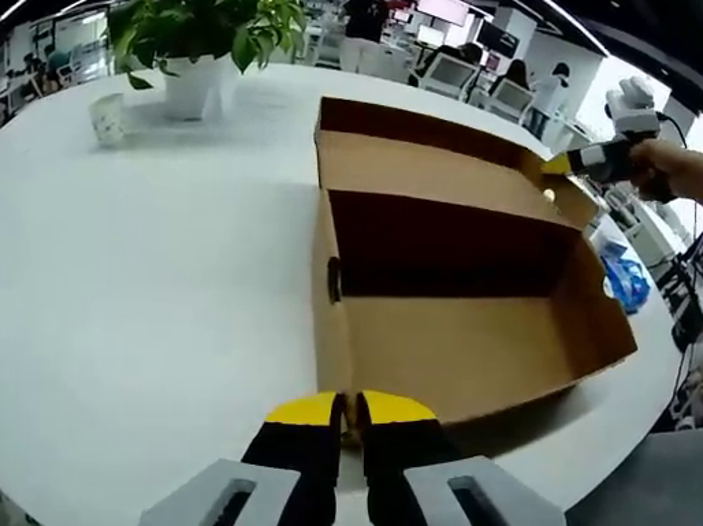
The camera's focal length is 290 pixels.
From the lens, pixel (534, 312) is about 267 millimetres away.
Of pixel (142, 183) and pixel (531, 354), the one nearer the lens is pixel (531, 354).
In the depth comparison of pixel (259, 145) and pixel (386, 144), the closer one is pixel (386, 144).
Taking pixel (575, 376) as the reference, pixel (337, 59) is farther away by 2226 millimetres.
